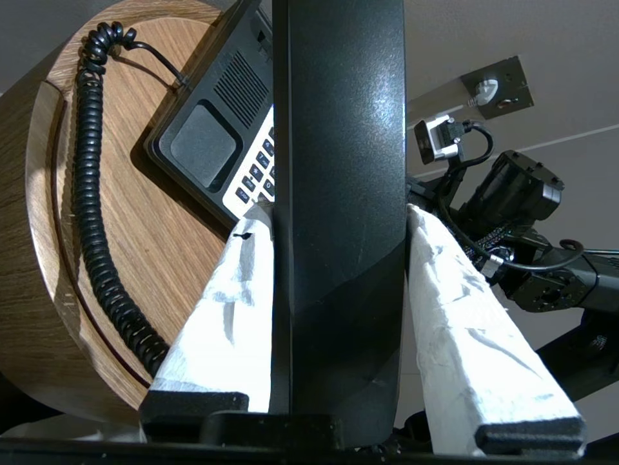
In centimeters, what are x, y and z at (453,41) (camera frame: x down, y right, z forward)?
(-27.5, 20.8, 60.9)

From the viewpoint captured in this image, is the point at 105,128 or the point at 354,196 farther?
the point at 105,128

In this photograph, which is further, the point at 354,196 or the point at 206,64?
the point at 206,64

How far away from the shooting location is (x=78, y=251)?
0.865 feet

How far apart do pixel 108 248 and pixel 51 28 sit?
18.04 inches

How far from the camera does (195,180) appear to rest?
32.0 cm

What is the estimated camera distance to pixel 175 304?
32.0 centimetres

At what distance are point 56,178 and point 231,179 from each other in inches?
5.23

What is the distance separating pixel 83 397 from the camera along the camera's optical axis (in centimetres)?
28.3

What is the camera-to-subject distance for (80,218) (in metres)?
0.263

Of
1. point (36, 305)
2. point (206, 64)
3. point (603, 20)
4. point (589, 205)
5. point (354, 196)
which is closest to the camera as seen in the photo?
point (354, 196)

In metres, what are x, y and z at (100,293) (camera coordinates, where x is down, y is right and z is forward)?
(0.039, -0.132, 0.261)

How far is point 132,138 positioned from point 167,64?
0.226 ft

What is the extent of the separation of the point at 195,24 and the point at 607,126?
0.865 metres

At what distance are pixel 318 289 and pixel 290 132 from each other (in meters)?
0.036

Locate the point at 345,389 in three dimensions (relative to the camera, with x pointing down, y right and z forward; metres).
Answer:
(0.037, 0.009, 0.099)

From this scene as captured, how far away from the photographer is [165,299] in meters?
0.313

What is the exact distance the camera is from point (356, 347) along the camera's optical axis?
0.098 meters

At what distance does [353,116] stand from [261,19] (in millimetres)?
352

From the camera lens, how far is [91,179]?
0.888 feet

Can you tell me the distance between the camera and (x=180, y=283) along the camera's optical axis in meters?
0.328

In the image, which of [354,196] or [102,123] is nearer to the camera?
[354,196]

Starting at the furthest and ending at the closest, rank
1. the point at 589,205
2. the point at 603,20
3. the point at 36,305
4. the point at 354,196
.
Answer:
1. the point at 589,205
2. the point at 603,20
3. the point at 36,305
4. the point at 354,196
